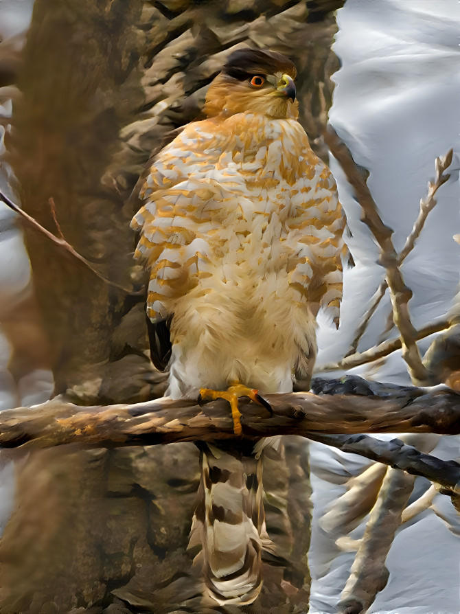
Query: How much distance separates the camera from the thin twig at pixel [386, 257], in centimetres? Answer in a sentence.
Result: From the lens, the thin twig at pixel [386, 257] is about 63.7 centimetres away.
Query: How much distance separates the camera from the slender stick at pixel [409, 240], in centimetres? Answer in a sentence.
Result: From the lens, the slender stick at pixel [409, 240] is about 63.4 centimetres away.
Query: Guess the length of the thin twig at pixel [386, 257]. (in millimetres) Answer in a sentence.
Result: The real-world length of the thin twig at pixel [386, 257] comes to approximately 200 millimetres.
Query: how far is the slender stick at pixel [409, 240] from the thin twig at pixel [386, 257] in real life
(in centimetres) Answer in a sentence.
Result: distance from the thin twig at pixel [386, 257] to the slender stick at pixel [409, 240] is roughly 2.1 centimetres
